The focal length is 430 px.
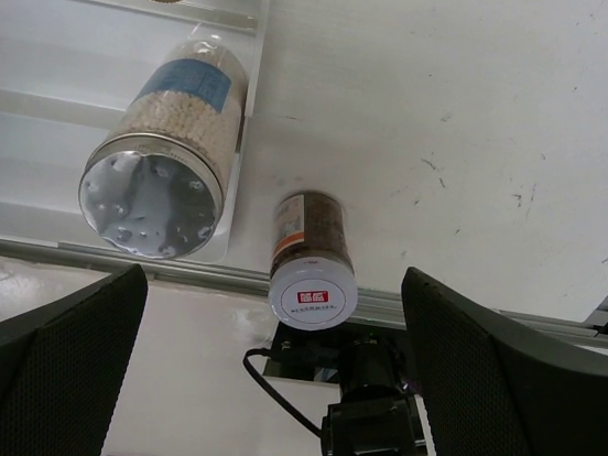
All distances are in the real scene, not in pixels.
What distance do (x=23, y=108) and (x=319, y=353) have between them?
358mm

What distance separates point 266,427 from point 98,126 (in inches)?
17.50

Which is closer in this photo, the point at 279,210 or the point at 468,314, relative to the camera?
the point at 468,314

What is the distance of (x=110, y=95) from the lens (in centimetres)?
29.7

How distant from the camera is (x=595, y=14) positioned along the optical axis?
0.278 m

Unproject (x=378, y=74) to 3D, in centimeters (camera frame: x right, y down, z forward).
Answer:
(5.1, -10.6, 29.8)

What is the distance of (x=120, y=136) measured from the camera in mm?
171

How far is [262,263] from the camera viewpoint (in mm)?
400

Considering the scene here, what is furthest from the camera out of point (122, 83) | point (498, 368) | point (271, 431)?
point (271, 431)

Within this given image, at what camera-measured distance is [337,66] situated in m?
0.294

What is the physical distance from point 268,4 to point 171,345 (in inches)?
13.97

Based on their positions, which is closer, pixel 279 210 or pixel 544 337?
pixel 544 337

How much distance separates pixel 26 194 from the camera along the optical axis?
1.133ft

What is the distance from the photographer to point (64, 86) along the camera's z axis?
11.47 inches

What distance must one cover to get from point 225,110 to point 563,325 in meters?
0.429

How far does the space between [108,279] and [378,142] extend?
0.811 feet

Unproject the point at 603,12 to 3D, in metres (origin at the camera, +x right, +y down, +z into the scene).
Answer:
(0.190, -0.137, 0.277)

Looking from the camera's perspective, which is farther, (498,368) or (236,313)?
(236,313)

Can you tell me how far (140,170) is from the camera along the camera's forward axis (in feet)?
0.541

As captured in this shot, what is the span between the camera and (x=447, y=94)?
30.8 centimetres

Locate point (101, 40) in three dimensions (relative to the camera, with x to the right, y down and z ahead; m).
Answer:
(-0.132, -0.122, 0.274)

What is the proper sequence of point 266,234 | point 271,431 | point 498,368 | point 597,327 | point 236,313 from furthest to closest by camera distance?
point 271,431
point 597,327
point 236,313
point 266,234
point 498,368

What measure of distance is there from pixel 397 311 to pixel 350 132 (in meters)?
0.210
